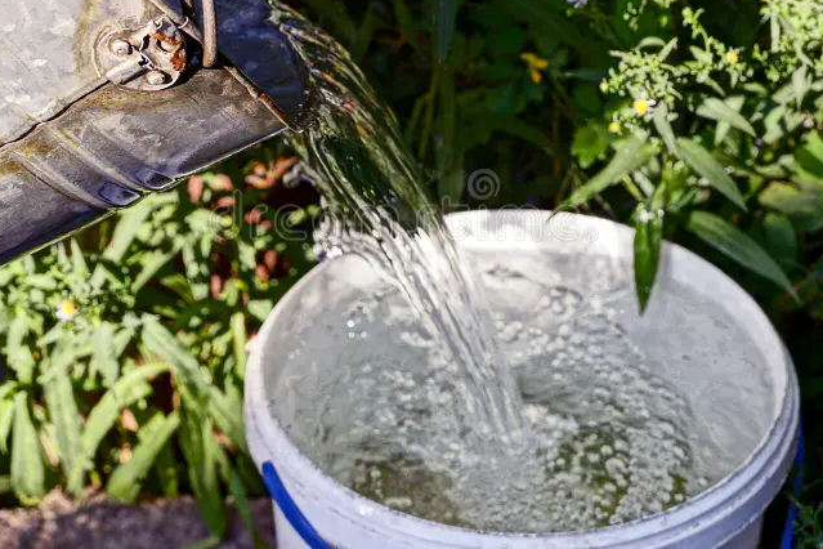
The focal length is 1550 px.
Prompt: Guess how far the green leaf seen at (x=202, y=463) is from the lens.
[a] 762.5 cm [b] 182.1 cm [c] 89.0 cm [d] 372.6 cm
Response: c

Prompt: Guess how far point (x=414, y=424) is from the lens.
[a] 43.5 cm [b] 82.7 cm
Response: b

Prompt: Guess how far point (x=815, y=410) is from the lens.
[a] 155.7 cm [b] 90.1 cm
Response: b

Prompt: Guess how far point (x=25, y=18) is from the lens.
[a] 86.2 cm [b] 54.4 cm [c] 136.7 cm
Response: b

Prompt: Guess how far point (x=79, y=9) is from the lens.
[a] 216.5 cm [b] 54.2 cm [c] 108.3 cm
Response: b

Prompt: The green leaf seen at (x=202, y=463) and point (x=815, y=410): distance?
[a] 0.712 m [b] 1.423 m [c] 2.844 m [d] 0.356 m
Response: d

